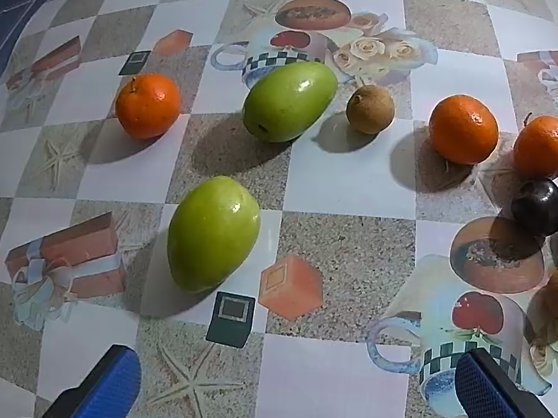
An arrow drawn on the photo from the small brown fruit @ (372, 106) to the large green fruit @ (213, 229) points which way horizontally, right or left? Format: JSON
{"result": "left"}
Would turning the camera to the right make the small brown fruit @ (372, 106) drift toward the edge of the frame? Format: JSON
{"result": "no"}
